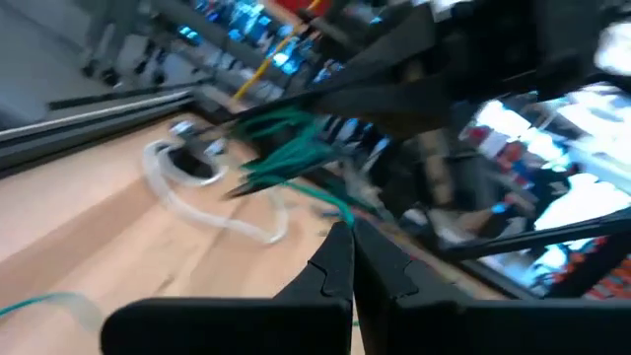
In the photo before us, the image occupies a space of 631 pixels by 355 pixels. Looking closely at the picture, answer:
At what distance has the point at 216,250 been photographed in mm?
269

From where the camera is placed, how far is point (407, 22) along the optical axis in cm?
18.5

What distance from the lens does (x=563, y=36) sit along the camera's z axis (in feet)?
0.514

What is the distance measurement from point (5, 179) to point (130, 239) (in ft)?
0.286

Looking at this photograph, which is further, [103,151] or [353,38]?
[353,38]

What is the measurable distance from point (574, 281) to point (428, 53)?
593 millimetres

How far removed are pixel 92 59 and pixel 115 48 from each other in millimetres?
172

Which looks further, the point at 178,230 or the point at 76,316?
the point at 178,230

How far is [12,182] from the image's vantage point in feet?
0.697

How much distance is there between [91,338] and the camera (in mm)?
34

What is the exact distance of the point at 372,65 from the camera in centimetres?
18.6

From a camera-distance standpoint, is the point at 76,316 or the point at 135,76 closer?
the point at 76,316

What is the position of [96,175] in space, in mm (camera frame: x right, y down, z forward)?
(-184, -5, 262)

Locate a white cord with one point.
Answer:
(198, 215)

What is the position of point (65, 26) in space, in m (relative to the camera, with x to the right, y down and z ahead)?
(-1.993, -1.218, 2.492)

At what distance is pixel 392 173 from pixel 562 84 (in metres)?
0.379

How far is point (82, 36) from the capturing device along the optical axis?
8.136 feet

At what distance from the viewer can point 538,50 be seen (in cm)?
16.0
